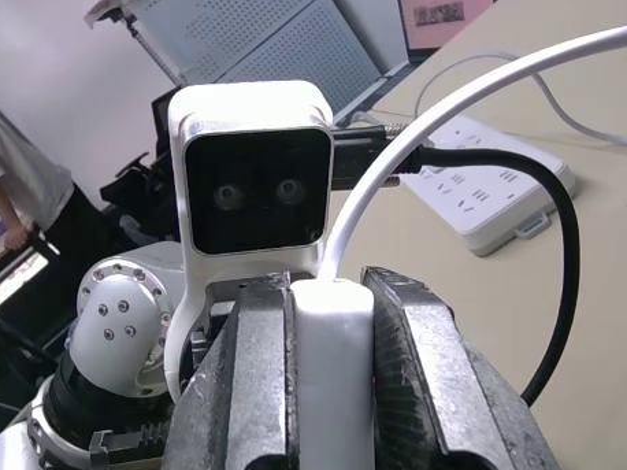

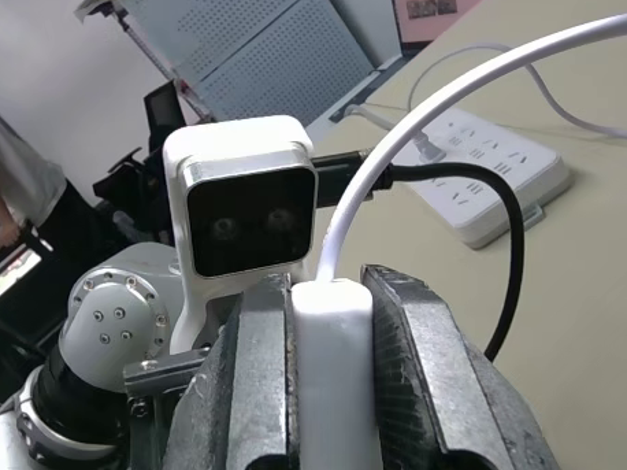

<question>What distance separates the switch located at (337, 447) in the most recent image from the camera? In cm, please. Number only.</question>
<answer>8.6</answer>
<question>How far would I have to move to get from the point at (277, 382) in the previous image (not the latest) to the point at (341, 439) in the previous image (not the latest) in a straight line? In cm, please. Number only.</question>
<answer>2.2</answer>
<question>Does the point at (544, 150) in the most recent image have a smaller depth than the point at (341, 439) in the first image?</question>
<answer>no</answer>
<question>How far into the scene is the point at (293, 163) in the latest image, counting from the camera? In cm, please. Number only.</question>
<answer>16.5</answer>
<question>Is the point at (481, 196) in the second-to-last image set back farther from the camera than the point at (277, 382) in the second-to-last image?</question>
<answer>yes</answer>
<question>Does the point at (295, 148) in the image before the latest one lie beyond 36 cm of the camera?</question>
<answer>no</answer>
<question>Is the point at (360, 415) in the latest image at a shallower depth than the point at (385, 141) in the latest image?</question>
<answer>yes</answer>
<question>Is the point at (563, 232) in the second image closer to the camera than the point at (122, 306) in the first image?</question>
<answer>no</answer>
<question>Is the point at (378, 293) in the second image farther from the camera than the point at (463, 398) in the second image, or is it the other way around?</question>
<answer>point at (378, 293) in the second image</answer>
